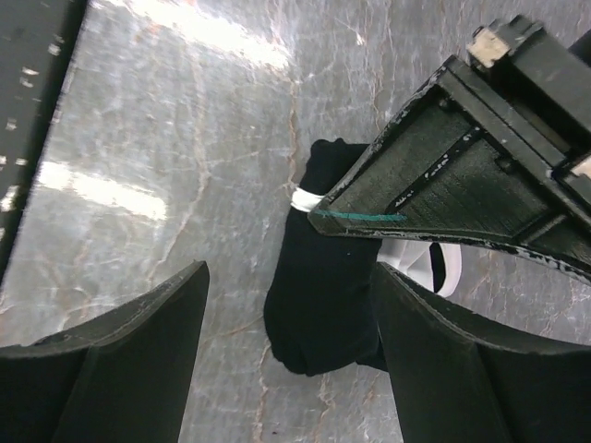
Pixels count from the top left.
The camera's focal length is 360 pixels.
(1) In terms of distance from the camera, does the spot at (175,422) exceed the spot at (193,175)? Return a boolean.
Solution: False
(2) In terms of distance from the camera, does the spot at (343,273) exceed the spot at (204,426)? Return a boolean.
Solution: False
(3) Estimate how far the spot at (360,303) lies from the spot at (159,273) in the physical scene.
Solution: 4.1 inches.
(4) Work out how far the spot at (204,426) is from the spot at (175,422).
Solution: 4.4 inches.
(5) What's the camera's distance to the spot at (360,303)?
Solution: 6.7 inches.
